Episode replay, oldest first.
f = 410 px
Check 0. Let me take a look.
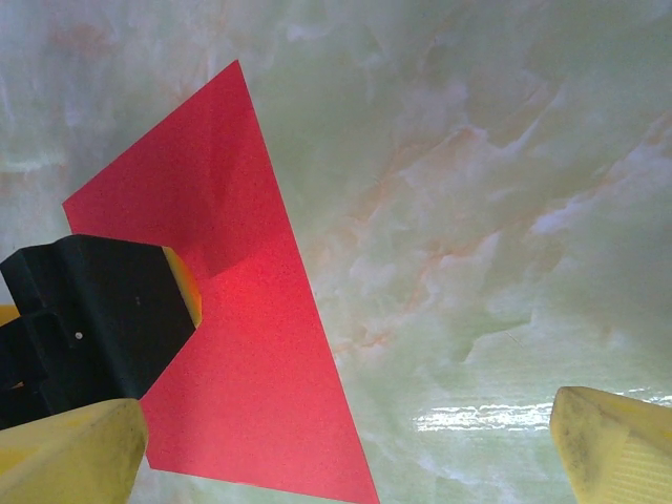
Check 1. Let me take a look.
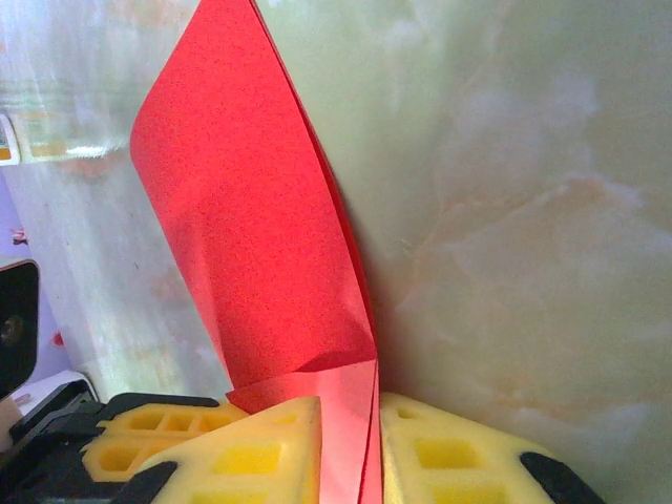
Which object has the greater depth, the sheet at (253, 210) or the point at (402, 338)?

The sheet at (253, 210).

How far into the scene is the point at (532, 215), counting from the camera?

Approximately 62 millimetres.

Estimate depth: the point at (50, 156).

Approximately 309 millimetres.

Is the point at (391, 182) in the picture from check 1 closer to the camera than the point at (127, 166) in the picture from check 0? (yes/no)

Yes.

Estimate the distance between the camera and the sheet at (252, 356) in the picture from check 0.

Approximately 200 millimetres.

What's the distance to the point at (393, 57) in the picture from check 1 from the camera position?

Approximately 72 millimetres.

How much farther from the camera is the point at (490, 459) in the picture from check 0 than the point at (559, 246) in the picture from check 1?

79 millimetres.

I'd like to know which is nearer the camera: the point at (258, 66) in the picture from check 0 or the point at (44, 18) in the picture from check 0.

The point at (258, 66) in the picture from check 0.

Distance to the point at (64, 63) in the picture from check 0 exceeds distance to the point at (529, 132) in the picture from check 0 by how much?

Approximately 131 millimetres.

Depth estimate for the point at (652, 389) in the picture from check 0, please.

Approximately 109 millimetres.

